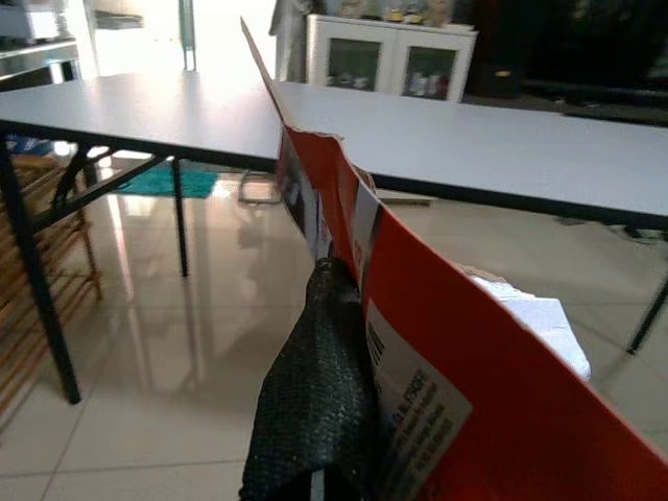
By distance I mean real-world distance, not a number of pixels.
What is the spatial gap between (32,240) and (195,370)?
18.73 inches

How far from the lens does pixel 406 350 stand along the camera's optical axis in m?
0.060

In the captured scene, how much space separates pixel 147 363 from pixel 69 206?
444mm

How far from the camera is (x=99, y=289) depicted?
1236 millimetres

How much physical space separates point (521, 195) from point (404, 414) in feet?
1.713

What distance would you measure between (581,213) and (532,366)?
56.3 centimetres

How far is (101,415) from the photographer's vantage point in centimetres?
92.9

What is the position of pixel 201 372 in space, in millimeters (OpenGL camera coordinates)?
(-331, -310, -1053)

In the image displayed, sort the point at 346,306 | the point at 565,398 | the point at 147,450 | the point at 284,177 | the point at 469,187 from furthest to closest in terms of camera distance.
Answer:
the point at 147,450, the point at 469,187, the point at 284,177, the point at 346,306, the point at 565,398

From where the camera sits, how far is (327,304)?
7.2cm

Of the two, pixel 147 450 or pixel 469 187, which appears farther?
pixel 147 450

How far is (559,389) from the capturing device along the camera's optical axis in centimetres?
5.1

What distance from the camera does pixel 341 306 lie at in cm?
7.2

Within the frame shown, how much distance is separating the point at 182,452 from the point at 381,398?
96.0 cm

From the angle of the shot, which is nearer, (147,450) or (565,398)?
(565,398)

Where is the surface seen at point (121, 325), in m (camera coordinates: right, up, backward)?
(-0.598, -0.217, -1.183)

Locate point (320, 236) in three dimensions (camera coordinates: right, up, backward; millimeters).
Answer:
(-3, 3, -106)

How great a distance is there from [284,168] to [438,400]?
8.9 centimetres

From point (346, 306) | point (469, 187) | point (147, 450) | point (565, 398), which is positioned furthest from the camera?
point (147, 450)

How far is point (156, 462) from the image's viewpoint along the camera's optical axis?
2.797 ft

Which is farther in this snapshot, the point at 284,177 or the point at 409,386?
the point at 284,177

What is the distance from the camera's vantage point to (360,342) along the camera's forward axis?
6.7 centimetres

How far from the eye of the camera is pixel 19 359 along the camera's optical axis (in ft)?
3.342
